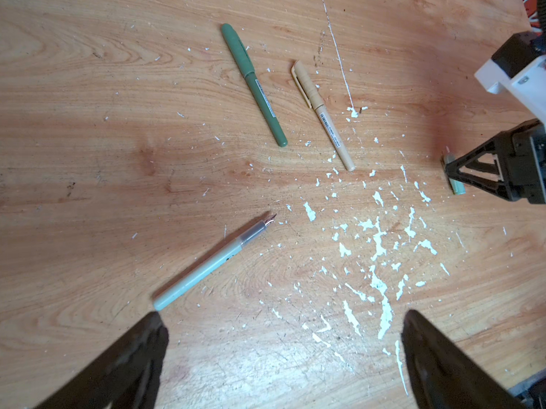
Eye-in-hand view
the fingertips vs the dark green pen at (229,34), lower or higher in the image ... lower
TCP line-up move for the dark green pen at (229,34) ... 5.1 cm left / 10.4 cm up
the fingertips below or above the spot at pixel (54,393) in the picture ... above
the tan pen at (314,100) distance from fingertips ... 24.5 cm
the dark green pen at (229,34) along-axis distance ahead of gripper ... 24.5 cm
